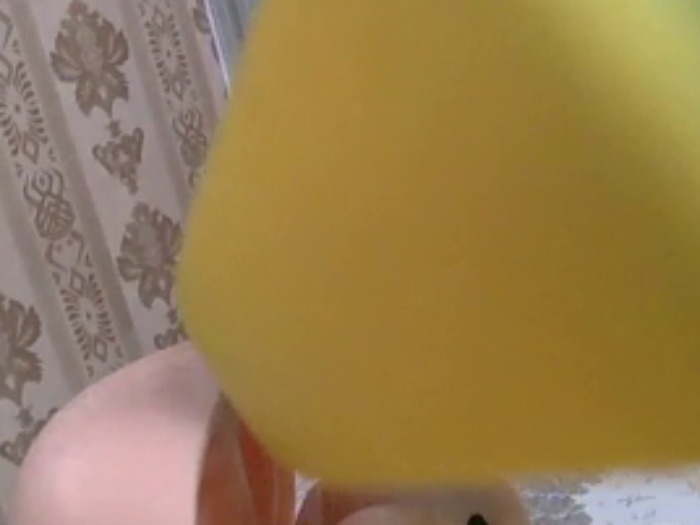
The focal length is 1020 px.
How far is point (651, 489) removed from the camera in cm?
58.2

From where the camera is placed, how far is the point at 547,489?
0.607 m

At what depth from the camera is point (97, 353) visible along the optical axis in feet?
2.159

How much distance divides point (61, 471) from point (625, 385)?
39 mm

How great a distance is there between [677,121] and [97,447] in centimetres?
4.4

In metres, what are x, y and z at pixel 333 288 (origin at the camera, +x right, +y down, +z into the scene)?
(-0.001, 0.001, 0.046)

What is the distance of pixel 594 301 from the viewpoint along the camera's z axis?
0.120 ft

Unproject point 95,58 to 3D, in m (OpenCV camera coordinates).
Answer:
(-0.161, -0.129, 0.664)

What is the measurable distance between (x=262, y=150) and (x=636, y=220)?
0.018m

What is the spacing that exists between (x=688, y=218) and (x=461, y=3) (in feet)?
0.034

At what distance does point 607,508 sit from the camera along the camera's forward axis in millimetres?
576

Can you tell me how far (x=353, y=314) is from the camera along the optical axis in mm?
46

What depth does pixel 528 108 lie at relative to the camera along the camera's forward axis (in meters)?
0.035

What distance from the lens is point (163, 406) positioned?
6.8 centimetres

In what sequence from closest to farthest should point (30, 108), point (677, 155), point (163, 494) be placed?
point (677, 155)
point (163, 494)
point (30, 108)

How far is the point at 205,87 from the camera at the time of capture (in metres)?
0.752

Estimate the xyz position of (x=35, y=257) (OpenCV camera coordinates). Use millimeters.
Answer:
(-187, -3, 618)

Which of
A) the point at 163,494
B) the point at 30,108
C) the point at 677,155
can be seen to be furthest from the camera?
the point at 30,108

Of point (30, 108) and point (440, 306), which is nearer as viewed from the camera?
point (440, 306)

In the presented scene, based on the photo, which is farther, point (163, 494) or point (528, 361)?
point (163, 494)

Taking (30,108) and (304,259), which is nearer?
(304,259)
